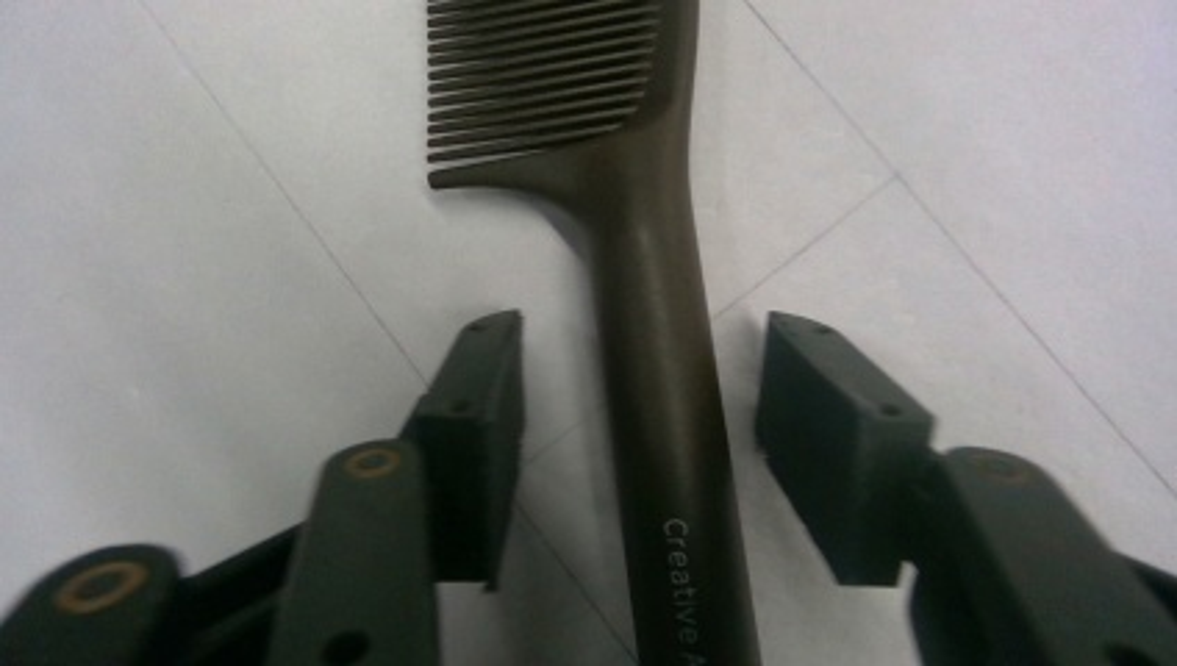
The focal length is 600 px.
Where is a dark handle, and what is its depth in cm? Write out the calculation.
Pixel: (675, 487)
Endpoints: (614, 438), (721, 423)
Apparent size = √((721 − 614)² + (438 − 423)²) = 108 px
Actual size ≈ 1.5 cm
Distance from the camera = focal length × actual size ÷ apparent size = 600 × 1.5 ÷ 108 = 8.3 cm
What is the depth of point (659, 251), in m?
0.096
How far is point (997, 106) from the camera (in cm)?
11.3
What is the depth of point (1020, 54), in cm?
11.3
